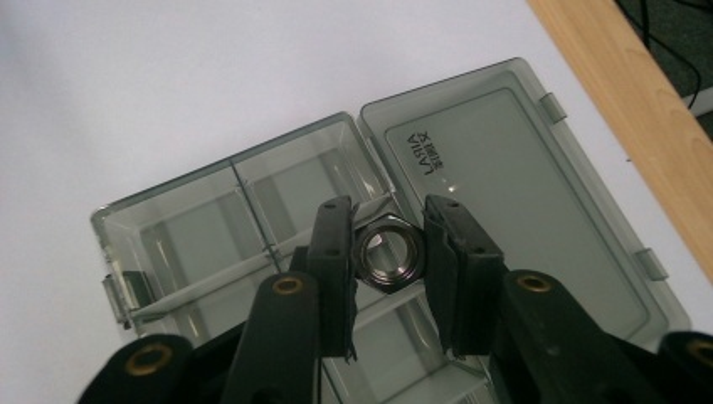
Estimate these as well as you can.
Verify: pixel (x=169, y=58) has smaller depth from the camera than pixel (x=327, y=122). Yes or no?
no
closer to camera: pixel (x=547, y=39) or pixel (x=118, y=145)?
pixel (x=118, y=145)
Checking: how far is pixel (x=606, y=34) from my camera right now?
29.4 centimetres
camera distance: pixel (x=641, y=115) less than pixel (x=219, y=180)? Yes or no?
no
